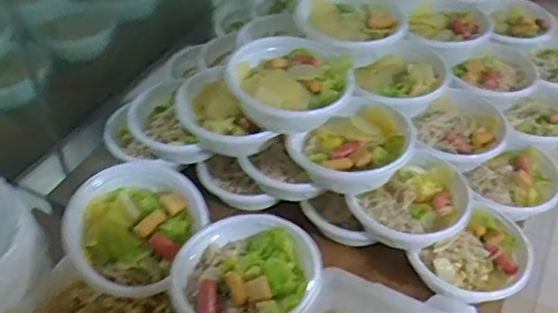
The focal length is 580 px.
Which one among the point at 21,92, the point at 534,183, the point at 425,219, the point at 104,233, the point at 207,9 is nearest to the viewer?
the point at 104,233

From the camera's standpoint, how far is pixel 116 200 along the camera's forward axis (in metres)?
0.741

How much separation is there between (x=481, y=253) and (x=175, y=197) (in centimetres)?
43.6

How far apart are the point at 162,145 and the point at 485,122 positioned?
1.656 feet

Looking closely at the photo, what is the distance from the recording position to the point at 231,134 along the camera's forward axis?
0.816 m

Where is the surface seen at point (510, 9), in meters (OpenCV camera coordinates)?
(0.448, -0.285, 1.121)

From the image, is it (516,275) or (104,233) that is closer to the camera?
(104,233)

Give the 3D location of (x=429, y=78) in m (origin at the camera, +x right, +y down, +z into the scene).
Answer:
(0.227, -0.117, 0.874)

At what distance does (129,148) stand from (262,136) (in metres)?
0.268

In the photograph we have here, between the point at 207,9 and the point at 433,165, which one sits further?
the point at 207,9

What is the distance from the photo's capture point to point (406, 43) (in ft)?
2.971

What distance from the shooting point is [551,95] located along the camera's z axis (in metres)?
1.055

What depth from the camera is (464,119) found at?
36.42 inches

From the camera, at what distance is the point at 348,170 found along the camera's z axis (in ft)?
2.482

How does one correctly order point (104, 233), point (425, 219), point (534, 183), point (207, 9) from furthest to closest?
point (207, 9)
point (534, 183)
point (425, 219)
point (104, 233)

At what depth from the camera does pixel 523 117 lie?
1.024m

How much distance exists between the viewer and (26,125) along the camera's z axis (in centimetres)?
110.9

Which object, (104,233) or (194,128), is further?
(194,128)

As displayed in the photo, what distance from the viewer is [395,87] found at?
849 millimetres

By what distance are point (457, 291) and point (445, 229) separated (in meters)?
0.096

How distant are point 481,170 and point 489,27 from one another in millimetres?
258

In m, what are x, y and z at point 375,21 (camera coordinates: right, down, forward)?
(0.151, -0.212, 0.906)

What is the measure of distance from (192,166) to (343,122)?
25.2cm
